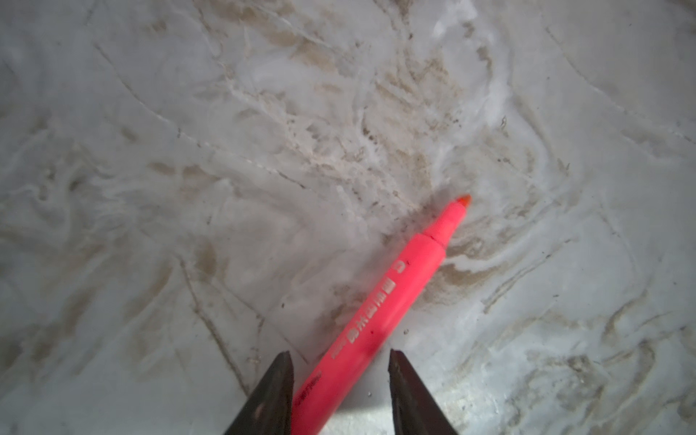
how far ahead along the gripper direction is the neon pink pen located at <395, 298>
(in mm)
10 millimeters forward.
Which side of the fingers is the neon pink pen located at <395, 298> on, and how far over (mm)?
Approximately 19 millimeters right.
